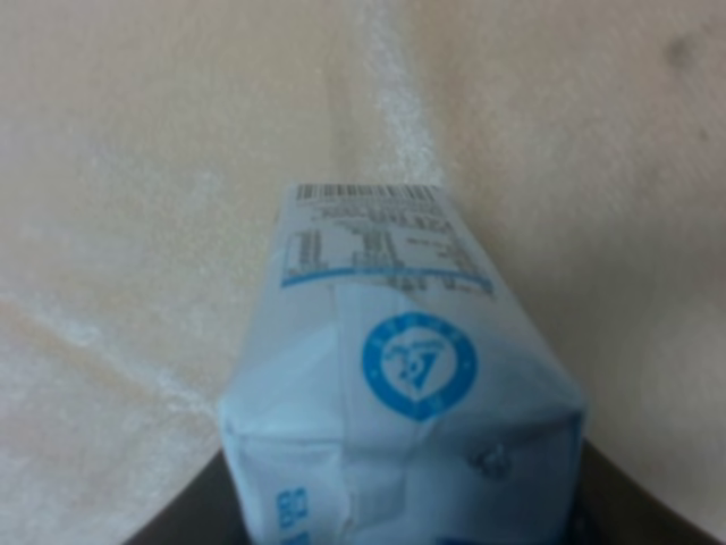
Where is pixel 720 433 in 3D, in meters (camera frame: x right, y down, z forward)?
(0.128, 0.058, 0.248)

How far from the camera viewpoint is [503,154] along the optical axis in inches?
8.41

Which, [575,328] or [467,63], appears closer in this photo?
[467,63]

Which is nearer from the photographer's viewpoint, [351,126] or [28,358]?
[351,126]

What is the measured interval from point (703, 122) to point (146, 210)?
0.173 m

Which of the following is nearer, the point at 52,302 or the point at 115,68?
the point at 115,68

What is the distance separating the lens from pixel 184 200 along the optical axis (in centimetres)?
21.7

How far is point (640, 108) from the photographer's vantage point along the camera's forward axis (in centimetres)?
20.9

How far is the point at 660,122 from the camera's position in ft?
0.691

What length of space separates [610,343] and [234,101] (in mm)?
147

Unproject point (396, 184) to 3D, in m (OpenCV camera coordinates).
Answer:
(0.011, -0.026, 0.215)

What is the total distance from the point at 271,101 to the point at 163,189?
0.044m

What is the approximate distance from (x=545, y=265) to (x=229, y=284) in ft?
0.340

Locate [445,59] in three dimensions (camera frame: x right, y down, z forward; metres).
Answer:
(0.025, -0.062, 0.204)

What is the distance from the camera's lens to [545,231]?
0.728 ft

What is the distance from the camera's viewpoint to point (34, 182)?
0.705 feet

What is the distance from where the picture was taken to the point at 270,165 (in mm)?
214

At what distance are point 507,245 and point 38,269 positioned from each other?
5.98 inches

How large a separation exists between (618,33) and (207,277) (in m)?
0.146

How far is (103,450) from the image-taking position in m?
0.248

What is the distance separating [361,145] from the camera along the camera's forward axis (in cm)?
21.2
